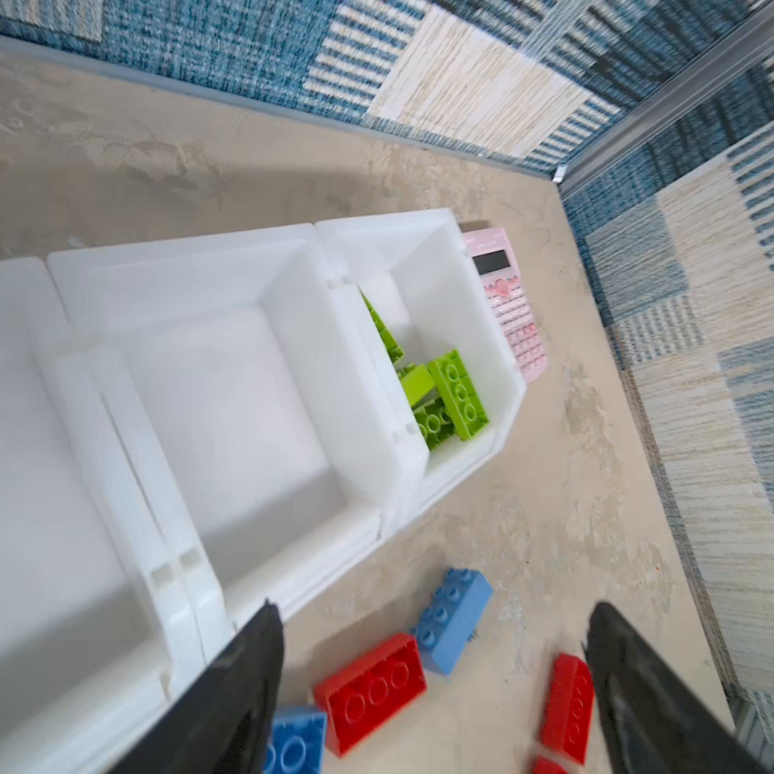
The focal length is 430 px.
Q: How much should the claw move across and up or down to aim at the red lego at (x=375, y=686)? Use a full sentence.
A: The sideways and vertical offset from the gripper's axis to the red lego at (x=375, y=686) is 0.033 m left and 0.186 m down.
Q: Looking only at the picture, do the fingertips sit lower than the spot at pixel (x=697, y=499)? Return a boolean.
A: True.
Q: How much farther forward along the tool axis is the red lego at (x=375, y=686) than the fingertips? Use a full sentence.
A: For the fingertips to be even with the red lego at (x=375, y=686), the arm must advance 0.093 m.
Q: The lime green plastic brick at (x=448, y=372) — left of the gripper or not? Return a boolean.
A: false
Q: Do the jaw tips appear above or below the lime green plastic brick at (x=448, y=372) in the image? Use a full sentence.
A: The jaw tips appear below the lime green plastic brick at (x=448, y=372) in the image.
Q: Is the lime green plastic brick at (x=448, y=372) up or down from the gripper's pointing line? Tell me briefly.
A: You'd move down.
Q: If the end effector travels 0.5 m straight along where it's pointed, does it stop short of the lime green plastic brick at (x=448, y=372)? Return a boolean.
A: false
